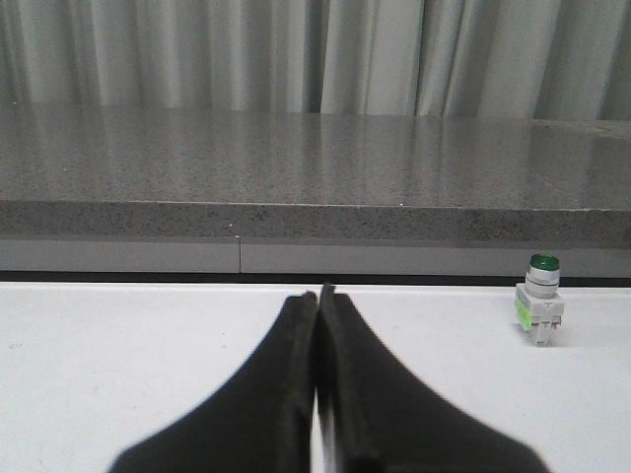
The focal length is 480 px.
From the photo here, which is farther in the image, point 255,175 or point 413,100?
point 413,100

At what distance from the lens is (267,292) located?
0.53m

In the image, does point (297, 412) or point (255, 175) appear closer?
point (297, 412)

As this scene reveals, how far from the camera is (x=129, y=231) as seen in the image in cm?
51.8

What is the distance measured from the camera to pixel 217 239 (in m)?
0.53

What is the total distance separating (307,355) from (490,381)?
0.37 metres

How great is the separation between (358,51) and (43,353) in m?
0.86

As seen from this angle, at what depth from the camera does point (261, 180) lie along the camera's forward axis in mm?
593

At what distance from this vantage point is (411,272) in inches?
21.95

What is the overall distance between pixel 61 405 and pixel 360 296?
0.971 feet

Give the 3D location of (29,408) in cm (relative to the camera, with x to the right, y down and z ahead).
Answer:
(-21.4, 14.5, 36.3)

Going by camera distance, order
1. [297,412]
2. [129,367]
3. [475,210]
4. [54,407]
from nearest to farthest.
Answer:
1. [297,412]
2. [54,407]
3. [129,367]
4. [475,210]

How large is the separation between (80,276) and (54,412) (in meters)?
0.23

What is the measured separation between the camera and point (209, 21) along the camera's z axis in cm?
102.3

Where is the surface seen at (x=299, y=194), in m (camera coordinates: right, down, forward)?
(-0.019, -0.023, 0.544)

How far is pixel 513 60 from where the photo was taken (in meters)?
1.10

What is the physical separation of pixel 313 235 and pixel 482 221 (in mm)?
184

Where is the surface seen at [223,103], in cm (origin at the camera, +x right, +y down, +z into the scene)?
(-21.1, -25.1, 109.8)

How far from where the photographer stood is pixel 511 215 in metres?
0.52

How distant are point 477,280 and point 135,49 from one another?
888 millimetres

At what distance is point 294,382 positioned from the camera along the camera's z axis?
0.08m

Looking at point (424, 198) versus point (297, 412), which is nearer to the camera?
point (297, 412)

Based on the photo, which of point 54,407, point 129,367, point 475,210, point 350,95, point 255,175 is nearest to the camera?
point 54,407
